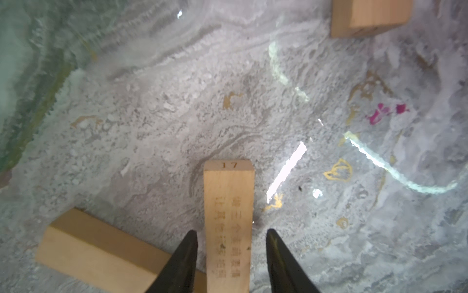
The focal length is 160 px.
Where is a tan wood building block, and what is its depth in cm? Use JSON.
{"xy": [228, 176], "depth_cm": 7.8}
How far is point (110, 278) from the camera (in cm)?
9.0
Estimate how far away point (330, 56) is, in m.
0.081
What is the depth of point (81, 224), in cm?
8.9
